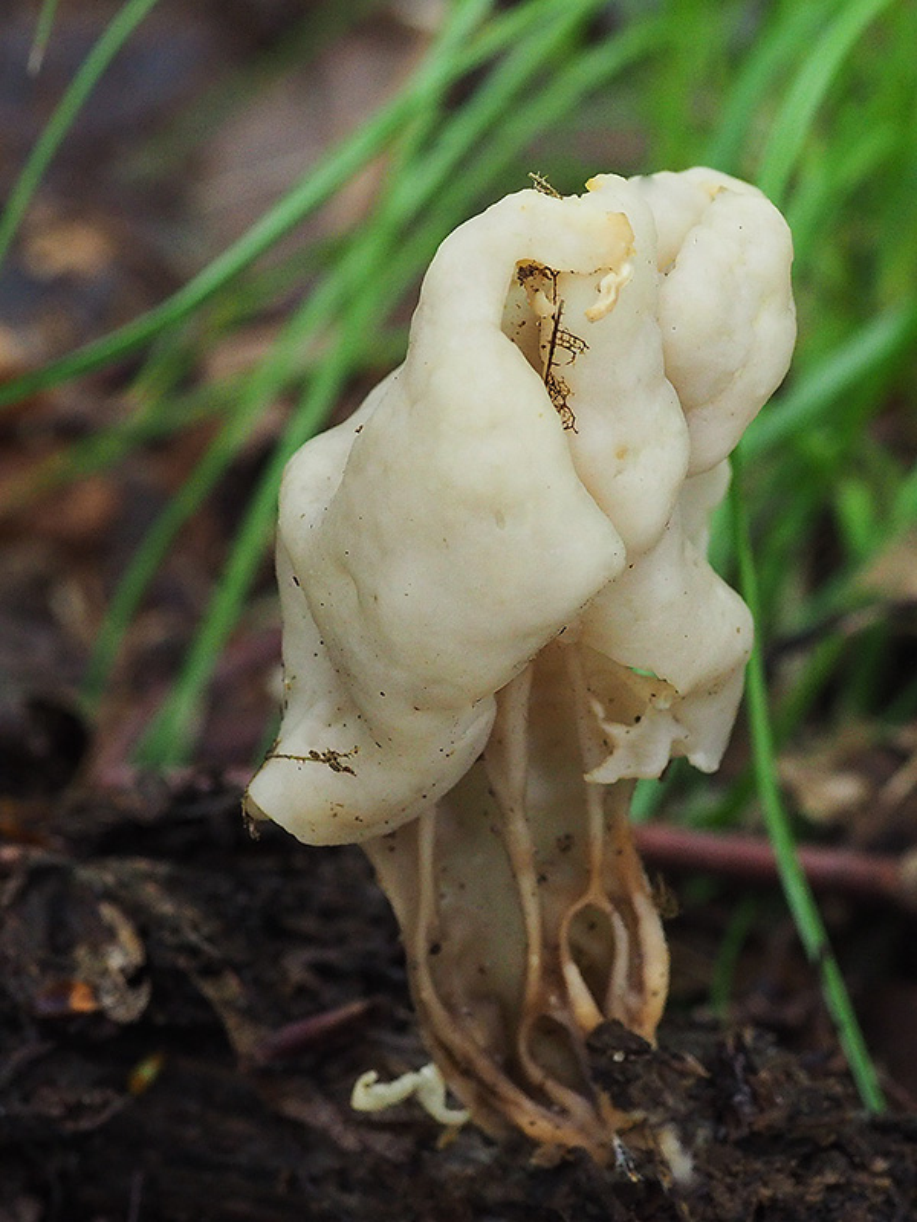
Prompt: How much distance separates the camera from the small white sprout?
Response: From where the picture was taken, the small white sprout is about 18.7cm away.

Prompt: Which one's further back, the mushroom or the small twig at [311, 1030]?
Response: As for the mushroom and the small twig at [311, 1030], the farther away is the small twig.

Prompt: Which is at a greater distance from the camera, pixel [439, 744] or the green grass blade at [784, 831]?
Response: Of the two, pixel [439, 744] and the green grass blade at [784, 831], the farther is the green grass blade at [784, 831].

Prompt: The mushroom stem: more than 8cm from the lens or not?
Response: Yes

